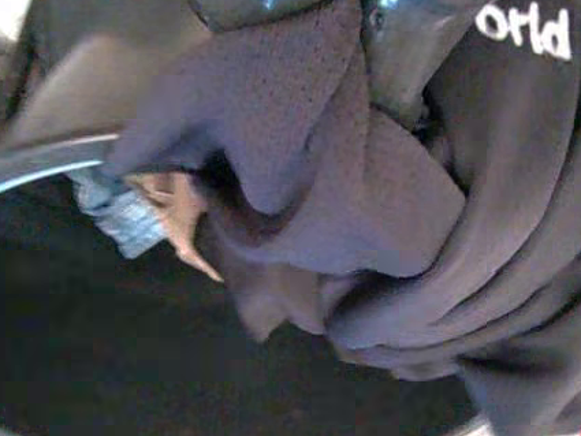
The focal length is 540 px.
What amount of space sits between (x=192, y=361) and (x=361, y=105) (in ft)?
1.201

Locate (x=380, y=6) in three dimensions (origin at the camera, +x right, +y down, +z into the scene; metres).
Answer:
(0.010, -0.024, 0.061)

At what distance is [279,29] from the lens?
0.060 m

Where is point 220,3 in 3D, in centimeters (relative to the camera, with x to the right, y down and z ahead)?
(-0.8, -2.4, 6.0)

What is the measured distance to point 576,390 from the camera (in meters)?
0.177

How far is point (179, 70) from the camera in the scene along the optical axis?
0.065m

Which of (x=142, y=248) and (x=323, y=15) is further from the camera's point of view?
(x=142, y=248)

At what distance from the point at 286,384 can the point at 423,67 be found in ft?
1.131

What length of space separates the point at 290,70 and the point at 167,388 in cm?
36.6

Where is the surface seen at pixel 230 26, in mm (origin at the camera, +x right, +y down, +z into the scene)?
(-7, -22, 62)

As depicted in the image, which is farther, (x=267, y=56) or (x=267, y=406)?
(x=267, y=406)

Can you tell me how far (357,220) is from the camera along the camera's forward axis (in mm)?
74

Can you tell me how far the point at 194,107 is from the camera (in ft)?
0.217

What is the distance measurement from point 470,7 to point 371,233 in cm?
3.3

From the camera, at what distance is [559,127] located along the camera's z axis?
10.6 centimetres

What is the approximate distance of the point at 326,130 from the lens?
0.211ft

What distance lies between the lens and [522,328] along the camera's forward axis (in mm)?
165

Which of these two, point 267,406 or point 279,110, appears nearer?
point 279,110

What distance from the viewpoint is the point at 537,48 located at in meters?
0.103
